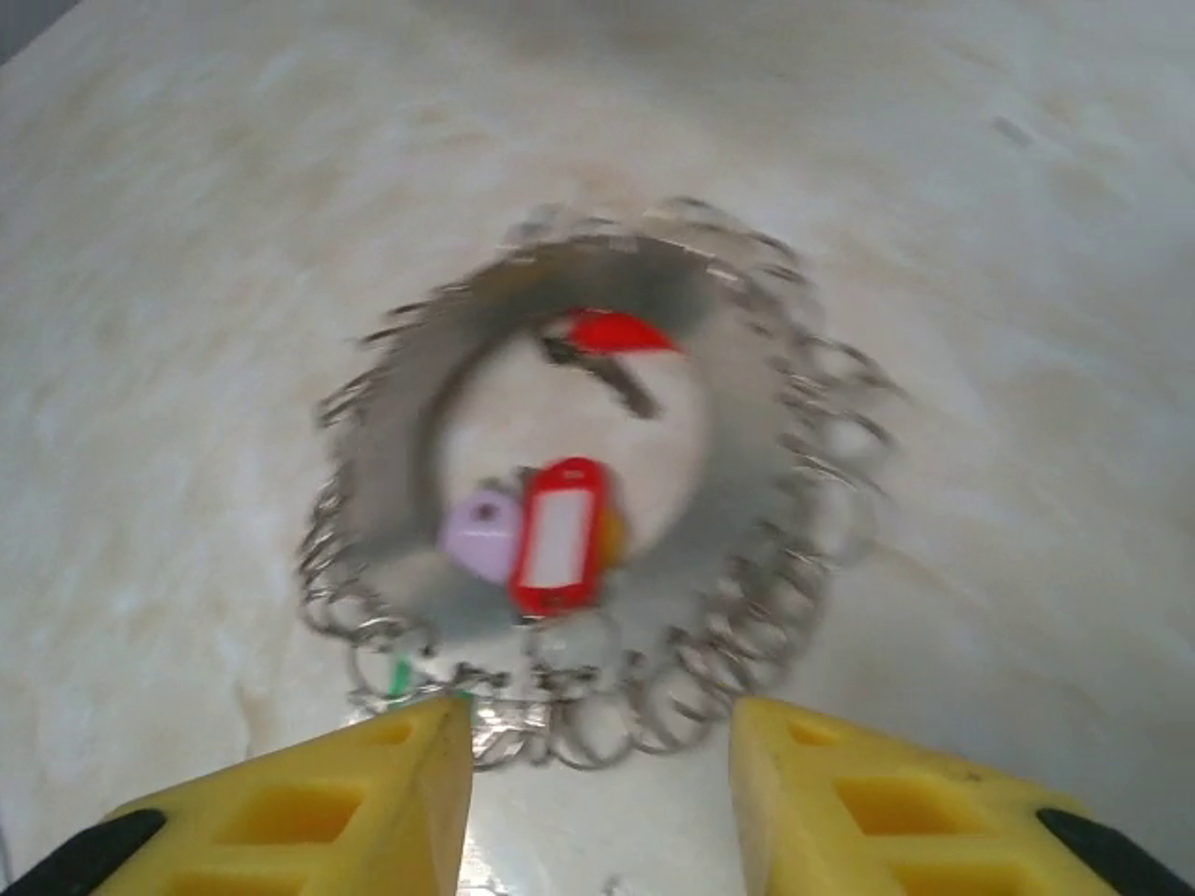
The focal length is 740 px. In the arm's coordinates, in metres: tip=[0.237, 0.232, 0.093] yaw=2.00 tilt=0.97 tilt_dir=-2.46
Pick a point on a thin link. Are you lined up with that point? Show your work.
Thin link: pixel (723, 661)
Spot straight below the gripper: (732, 775)
Offset right in the image: about 0.000 m
Offset up in the image: about 0.025 m
Image right, in the arm's axes = (cos(yaw), sin(yaw)) = (cos(2.00), sin(2.00)) = (-0.416, 0.909)
Image up, in the arm's axes = (-sin(yaw), cos(yaw)) = (-0.909, -0.416)
Move = offset right * image right + offset up * image up = 0.000 * (-0.416, 0.909) + 0.025 * (-0.909, -0.416) = (-0.023, -0.010) m
Target = tip + move = (0.237, 0.232) + (-0.023, -0.010) = (0.214, 0.222) m
Length of the move = sqrt((-0.023)^2 + (-0.010)^2) = 0.025 m
Lined up (within 0.02 m)? 0.025 >= 0.02, so no
